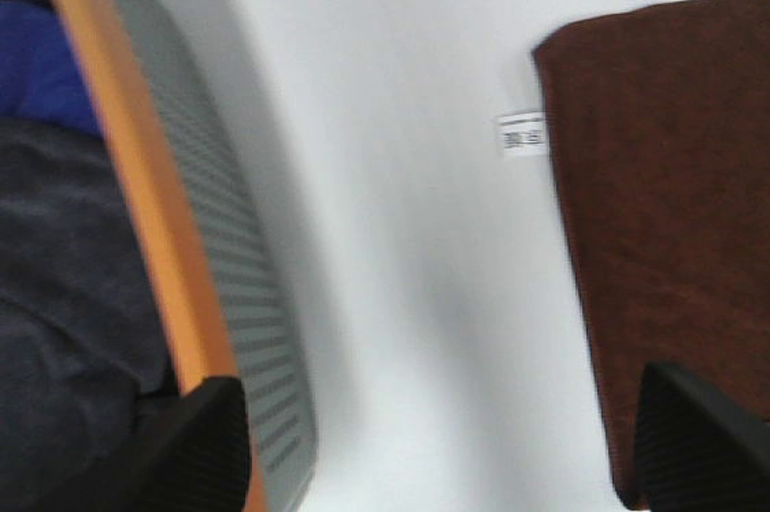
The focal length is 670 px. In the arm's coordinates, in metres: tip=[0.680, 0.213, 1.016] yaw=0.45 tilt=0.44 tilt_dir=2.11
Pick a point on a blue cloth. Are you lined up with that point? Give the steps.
Blue cloth: at (41, 80)
Where the gripper would land: (445, 330)
Error right in the image ~ -0.213 m
Error up in the image ~ 0.133 m
Image right, in the arm's axes = (cos(yaw), sin(yaw)) = (cos(0.45), sin(0.45)) = (0.900, 0.435)
Image up, in the arm's axes = (-sin(yaw), cos(yaw)) = (-0.435, 0.900)
Move = error right * image right + error up * image up = -0.213 * (0.900, 0.435) + 0.133 * (-0.435, 0.900) = (-0.250, 0.027) m
Goal = tip + move = (0.680, 0.213) + (-0.250, 0.027) = (0.430, 0.240) m
Length of the move = sqrt((-0.250)**2 + 0.027**2) = 0.251 m
Lined up (within 0.02 m)? 0.251 >= 0.02, so no
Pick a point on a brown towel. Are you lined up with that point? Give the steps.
Brown towel: at (714, 121)
Where the gripper would land: (445, 330)
Error right in the image ~ 0.164 m
Error up in the image ~ 0.131 m
Image right, in the arm's axes = (cos(yaw), sin(yaw)) = (cos(0.45), sin(0.45)) = (0.900, 0.435)
Image up, in the arm's axes = (-sin(yaw), cos(yaw)) = (-0.435, 0.900)
Move = error right * image right + error up * image up = 0.164 * (0.900, 0.435) + 0.131 * (-0.435, 0.900) = (0.091, 0.189) m
Goal = tip + move = (0.680, 0.213) + (0.091, 0.189) = (0.771, 0.402) m
Length of the move = sqrt(0.091**2 + 0.189**2) = 0.210 m
Lined up (within 0.02 m)? 0.210 >= 0.02, so no
